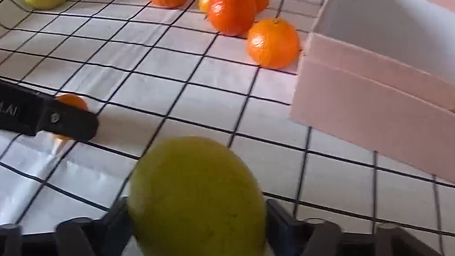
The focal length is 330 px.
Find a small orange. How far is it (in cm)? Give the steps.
Location: (273, 41)
Endpoints: (273, 18), (273, 68)
Apparent size = 68 − 18 = 50 px
Actual size ≈ 4.0 cm
Depth = focal length × actual size / apparent size = 330 × 4.0 / 50 = 26.4 cm
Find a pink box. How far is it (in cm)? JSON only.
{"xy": [379, 81], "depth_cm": 16.7}
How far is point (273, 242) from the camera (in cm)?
10.8
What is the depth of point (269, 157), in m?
0.199
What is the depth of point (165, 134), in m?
0.214
